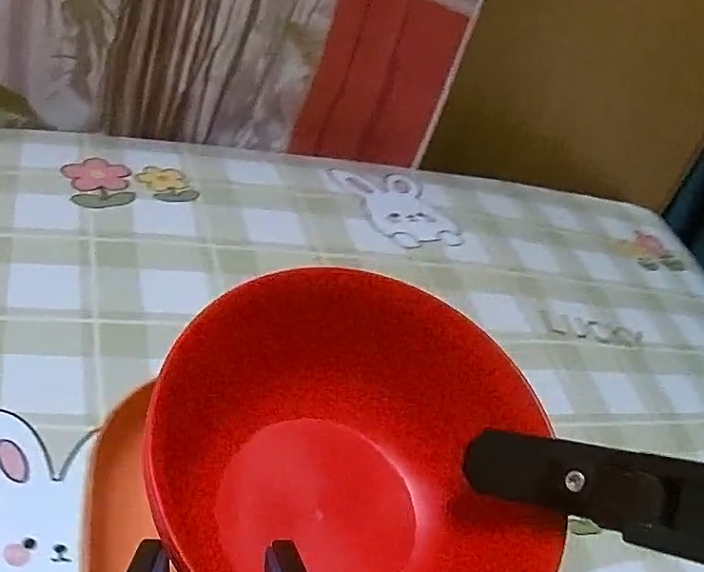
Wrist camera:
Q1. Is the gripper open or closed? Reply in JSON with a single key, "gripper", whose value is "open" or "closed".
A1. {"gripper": "open"}

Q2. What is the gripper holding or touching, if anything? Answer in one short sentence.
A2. The gripper appears to be holding a red bowl.

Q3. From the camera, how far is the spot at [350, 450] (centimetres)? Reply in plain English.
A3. In camera coordinates, the spot at [350, 450] has a depth of 21.5 centimetres.

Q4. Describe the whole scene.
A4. A red bowl is tilted in front of the camera, above an orange object on a table with a green and white checked covering. The covering is decorated with cartoon rabbits, flowers and the word "LUCKY". Behind the table are patterned fabric, a red panel and a brown surface.

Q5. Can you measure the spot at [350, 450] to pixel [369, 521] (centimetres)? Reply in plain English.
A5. A string stretched from the spot at [350, 450] to pixel [369, 521] would measure 2.2 centimetres.

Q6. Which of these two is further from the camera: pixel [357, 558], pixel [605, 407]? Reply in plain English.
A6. Given pixel [357, 558] and pixel [605, 407], the farther one from the lens is pixel [605, 407].

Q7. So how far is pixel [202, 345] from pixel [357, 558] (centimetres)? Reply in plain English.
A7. Measured point to point, pixel [202, 345] and pixel [357, 558] are 7.6 centimetres apart.

